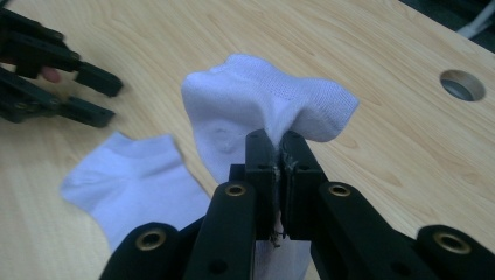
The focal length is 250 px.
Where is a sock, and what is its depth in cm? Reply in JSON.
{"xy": [131, 184], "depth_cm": 21.7}
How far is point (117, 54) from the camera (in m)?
0.300
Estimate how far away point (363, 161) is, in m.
0.241
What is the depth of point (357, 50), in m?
0.318
